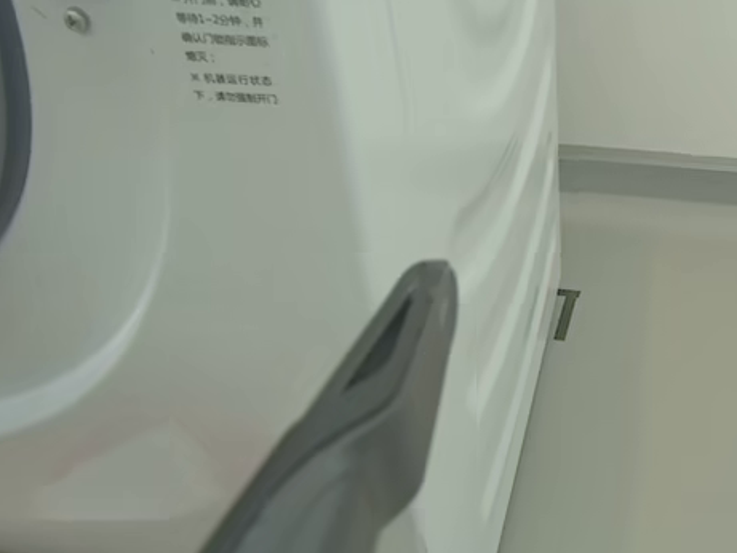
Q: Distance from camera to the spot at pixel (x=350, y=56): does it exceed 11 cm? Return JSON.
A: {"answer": true}
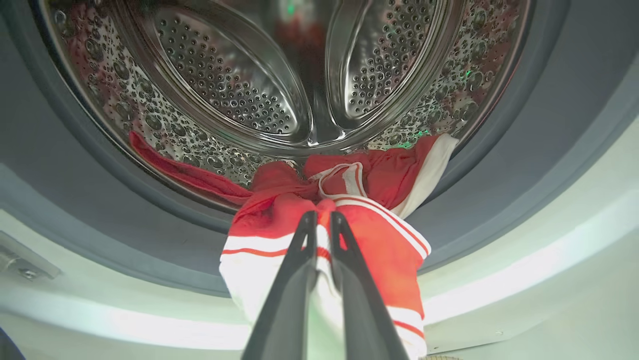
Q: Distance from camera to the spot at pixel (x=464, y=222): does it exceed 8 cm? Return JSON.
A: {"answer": true}
